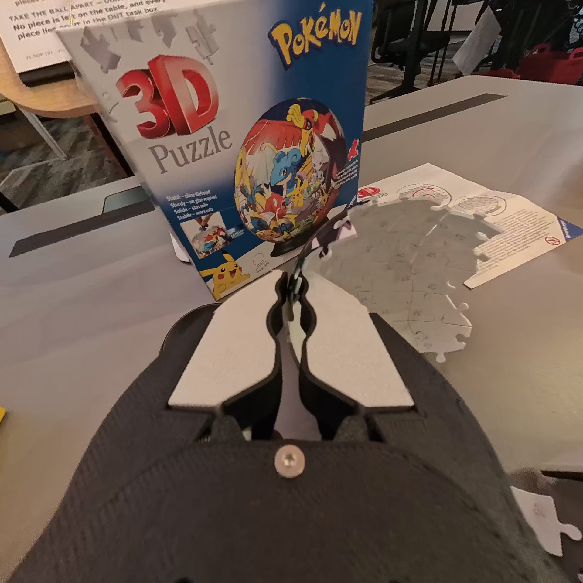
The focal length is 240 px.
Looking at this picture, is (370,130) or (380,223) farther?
(370,130)

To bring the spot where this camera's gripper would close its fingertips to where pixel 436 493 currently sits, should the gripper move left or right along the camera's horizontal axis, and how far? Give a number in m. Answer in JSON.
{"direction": "right", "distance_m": 0.026}

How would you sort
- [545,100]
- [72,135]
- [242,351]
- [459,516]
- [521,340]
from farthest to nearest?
[72,135] → [545,100] → [521,340] → [242,351] → [459,516]

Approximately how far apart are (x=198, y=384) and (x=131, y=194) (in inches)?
19.58

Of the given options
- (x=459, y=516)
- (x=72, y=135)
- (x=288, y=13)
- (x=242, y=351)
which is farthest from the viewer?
(x=72, y=135)

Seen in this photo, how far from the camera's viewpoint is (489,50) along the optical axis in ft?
8.656

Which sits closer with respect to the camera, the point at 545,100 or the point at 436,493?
the point at 436,493

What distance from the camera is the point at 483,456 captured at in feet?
0.174

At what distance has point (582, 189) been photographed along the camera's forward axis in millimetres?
283

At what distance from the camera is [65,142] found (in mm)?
3432

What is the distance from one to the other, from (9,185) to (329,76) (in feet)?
13.094

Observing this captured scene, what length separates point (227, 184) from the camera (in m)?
0.184

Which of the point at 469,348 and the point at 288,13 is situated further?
the point at 469,348

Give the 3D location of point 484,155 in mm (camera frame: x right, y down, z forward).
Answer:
(287, -202, 364)

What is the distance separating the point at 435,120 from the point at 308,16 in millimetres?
456

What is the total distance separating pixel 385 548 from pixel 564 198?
407 millimetres

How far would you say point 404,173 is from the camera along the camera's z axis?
1.186 ft

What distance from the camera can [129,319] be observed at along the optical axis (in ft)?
0.811

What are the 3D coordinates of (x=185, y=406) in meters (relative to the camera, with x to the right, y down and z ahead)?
(-0.027, 0.030, 0.063)

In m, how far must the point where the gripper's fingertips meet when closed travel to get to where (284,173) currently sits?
0.109

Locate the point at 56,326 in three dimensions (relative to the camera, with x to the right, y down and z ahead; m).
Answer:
(-0.244, 0.036, 0.254)

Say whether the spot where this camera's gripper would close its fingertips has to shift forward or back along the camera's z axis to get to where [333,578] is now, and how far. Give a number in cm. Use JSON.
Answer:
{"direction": "back", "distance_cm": 10.6}

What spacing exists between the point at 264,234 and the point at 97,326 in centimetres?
19.2

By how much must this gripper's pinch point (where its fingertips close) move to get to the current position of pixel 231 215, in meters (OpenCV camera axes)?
(-0.049, -0.052, 0.057)

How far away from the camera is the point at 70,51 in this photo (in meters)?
0.109

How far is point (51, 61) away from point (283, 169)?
0.633ft

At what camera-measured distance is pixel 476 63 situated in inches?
99.32
